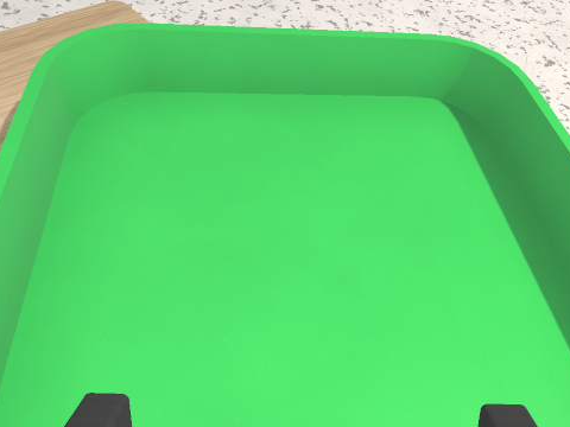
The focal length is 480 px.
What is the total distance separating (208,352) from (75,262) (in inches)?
3.10

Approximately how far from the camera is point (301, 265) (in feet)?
0.780

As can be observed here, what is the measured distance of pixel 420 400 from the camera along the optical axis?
0.654 feet

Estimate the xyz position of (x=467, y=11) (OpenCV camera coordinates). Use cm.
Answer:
(16.7, -18.6, 43.4)

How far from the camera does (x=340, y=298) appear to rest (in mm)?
228

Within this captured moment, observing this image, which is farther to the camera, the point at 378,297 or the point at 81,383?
the point at 378,297

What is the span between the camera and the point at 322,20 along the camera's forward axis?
39.9 centimetres

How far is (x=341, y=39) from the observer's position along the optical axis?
0.297m

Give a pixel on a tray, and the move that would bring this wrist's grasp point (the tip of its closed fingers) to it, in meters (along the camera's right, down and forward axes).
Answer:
[296,244], offset (0.002, -0.024, 0.156)

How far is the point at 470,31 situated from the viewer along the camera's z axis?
0.411 metres

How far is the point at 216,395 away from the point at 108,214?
0.111 metres

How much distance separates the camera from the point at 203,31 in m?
0.285

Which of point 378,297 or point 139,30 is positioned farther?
point 139,30

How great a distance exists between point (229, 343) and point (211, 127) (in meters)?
0.142

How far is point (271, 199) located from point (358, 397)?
0.371 feet

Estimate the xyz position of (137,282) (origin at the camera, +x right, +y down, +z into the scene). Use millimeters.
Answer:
(-68, 32, 224)

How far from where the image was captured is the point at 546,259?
25.3 centimetres
